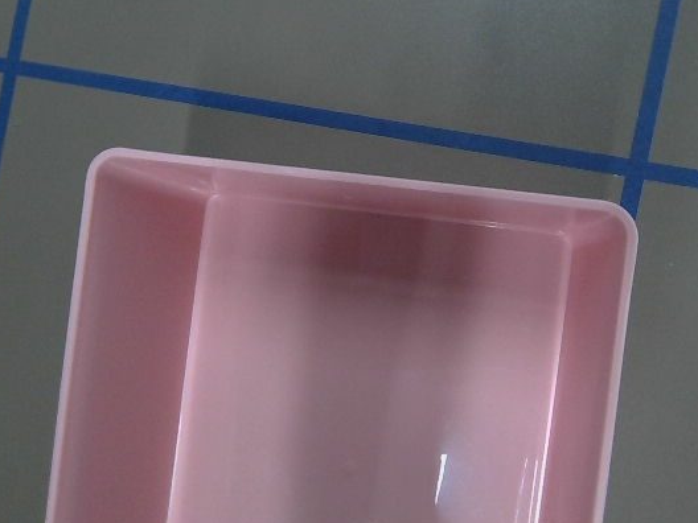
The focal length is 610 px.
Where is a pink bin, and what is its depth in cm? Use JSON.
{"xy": [324, 365], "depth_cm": 37.0}
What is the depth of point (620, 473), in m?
0.35
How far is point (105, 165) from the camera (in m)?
0.29
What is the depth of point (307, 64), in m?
0.38
